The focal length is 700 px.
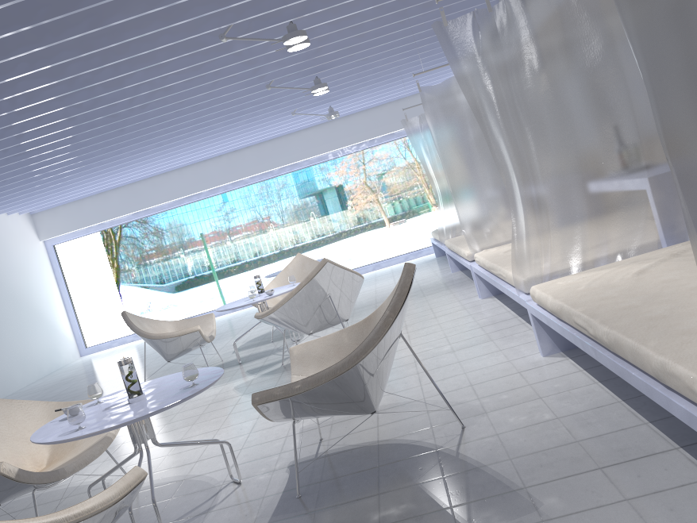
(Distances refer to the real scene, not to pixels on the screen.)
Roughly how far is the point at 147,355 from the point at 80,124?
11.8ft

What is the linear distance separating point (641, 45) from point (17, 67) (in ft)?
13.1

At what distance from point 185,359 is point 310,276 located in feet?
10.0

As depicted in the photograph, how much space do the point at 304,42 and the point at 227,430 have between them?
2635mm

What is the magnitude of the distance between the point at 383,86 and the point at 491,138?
19.3ft

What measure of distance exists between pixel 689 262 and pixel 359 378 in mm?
1539

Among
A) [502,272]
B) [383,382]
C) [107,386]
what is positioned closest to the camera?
[383,382]

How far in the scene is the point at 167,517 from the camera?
305cm

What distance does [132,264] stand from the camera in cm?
1303

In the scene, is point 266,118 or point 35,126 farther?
point 266,118

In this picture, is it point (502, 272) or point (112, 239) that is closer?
point (502, 272)

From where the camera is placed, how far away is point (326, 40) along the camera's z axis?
5980mm

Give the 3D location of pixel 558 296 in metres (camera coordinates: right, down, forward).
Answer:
(0.94, 0.16, 3.20)

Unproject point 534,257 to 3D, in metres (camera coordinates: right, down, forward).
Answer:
(0.99, -0.02, 3.77)

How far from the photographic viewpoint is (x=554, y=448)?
2593 mm

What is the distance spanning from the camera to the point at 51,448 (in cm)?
358

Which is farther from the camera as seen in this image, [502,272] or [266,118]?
[266,118]

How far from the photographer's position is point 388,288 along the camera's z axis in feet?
27.9

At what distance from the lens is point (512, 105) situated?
12.3ft

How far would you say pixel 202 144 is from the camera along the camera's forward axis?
958 centimetres

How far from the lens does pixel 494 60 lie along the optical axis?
372 centimetres

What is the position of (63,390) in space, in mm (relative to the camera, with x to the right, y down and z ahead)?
(-3305, 1493, 8109)

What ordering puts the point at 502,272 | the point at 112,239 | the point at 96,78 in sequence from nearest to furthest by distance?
the point at 502,272 → the point at 96,78 → the point at 112,239
